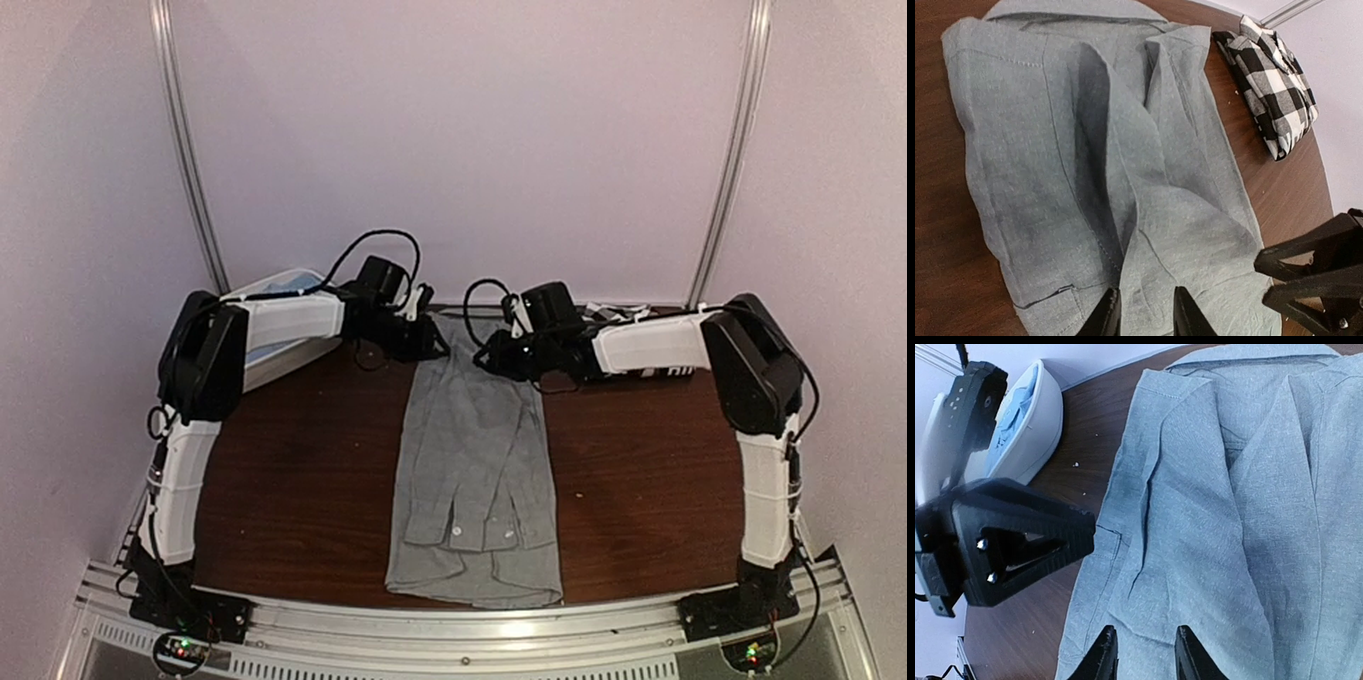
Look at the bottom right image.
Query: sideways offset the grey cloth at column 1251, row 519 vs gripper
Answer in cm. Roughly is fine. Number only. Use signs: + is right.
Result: 7
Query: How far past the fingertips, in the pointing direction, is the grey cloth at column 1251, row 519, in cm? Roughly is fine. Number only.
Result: 6
